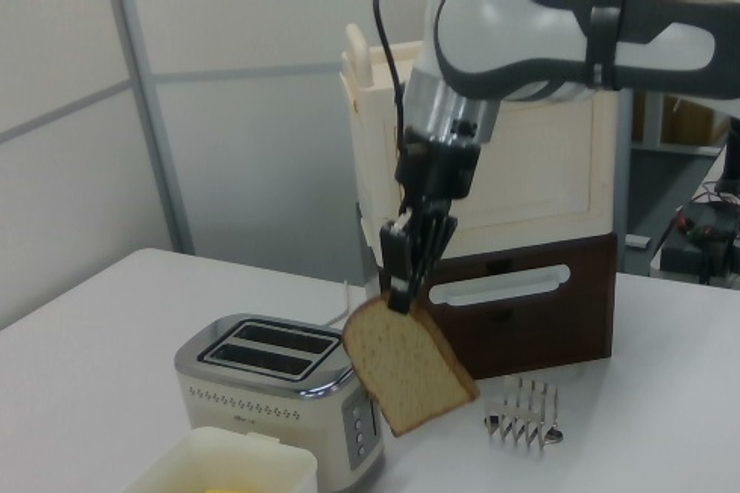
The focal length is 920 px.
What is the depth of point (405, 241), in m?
0.86
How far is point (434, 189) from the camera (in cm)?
85.8
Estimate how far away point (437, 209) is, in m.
0.90
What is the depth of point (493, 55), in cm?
68.4
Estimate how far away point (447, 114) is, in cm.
82.4
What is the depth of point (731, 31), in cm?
60.5
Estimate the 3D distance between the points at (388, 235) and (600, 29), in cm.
28.6
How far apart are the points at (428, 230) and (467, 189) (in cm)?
5.4
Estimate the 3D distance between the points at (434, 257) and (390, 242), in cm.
8.9
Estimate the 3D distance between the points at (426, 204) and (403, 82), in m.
0.13
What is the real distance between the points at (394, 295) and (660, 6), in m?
0.39
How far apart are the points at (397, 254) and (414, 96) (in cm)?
14.5
